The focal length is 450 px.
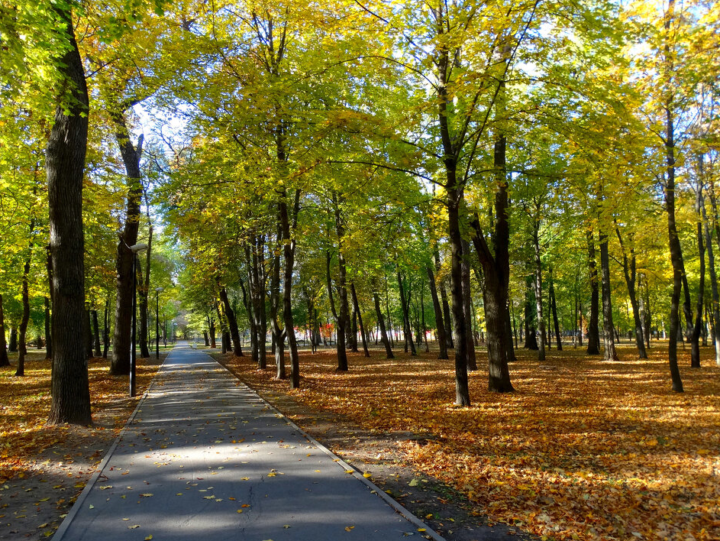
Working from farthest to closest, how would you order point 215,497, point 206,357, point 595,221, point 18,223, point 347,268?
point 206,357 > point 347,268 > point 18,223 > point 595,221 > point 215,497

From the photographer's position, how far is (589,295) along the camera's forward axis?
34008 millimetres

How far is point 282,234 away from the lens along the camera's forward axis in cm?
1408

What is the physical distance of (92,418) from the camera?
30.6 feet

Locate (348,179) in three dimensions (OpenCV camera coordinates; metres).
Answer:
(-0.27, -2.08, 10.09)

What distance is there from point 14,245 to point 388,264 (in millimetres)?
14752

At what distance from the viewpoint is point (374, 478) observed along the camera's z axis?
219 inches

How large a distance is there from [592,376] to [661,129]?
8.43 m

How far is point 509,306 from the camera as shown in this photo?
31323 millimetres

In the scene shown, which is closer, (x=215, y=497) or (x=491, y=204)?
(x=215, y=497)

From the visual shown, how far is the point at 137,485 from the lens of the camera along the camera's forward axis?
210 inches

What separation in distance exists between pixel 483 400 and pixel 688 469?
522 centimetres

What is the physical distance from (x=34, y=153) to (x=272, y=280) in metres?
8.81

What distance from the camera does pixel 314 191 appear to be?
47.6 ft

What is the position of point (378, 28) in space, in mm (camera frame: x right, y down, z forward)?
(354, -4753, 8715)

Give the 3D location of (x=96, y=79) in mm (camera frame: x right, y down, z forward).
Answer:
(-6355, -4614, 10530)

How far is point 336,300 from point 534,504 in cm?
2804

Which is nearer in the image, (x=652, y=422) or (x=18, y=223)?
(x=652, y=422)

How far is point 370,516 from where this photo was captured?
4348 millimetres

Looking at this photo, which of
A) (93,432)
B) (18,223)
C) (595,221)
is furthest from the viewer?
(18,223)

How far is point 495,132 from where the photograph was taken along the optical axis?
9.63m

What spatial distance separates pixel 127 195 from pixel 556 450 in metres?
13.3

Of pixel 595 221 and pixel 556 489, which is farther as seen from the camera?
pixel 595 221
